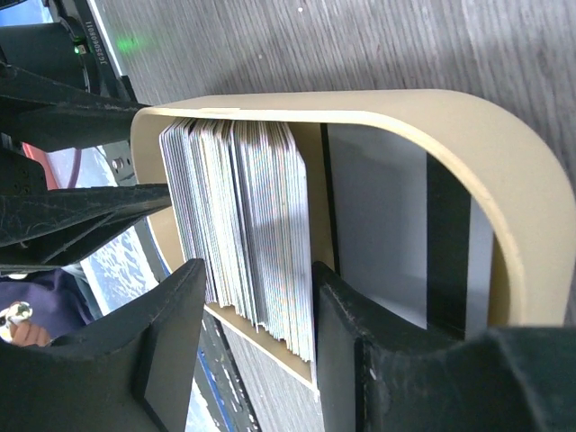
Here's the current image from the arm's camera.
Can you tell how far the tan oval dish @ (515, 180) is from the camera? Maybe 7.8 cm.
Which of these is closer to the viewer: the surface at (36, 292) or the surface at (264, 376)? Looks like the surface at (264, 376).
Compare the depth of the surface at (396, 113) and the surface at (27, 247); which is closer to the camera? The surface at (396, 113) is closest.
